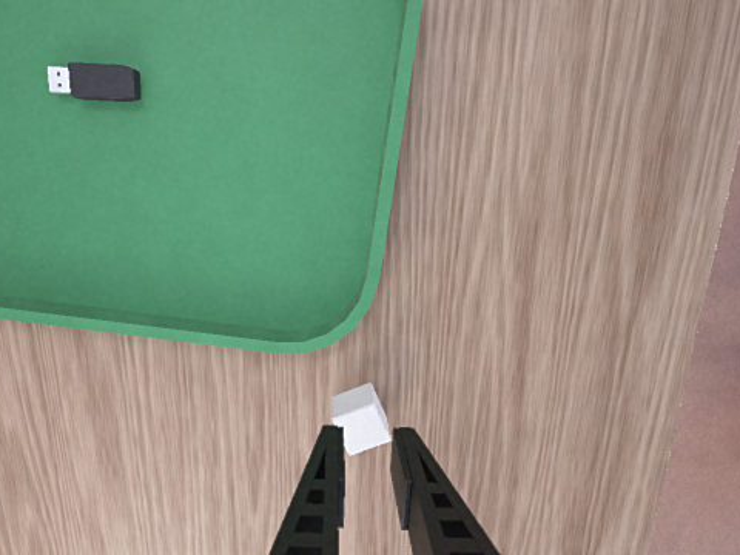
the plug at <96, 82> depth (from camera) - 7.4 inches
estimated 3D distance, the surface at <449, 346> to the plug at <96, 82> - 9.5 inches
the block at <361, 418> distance to camera - 8.8 inches
distance camera to the tray at <127, 187> - 8.2 inches
d(the block at <361, 418>, the tray at <127, 187>) - 7.2 inches
distance from camera to the surface at <278, 30> - 7.8 inches
depth at the surface at <301, 224> - 8.7 inches
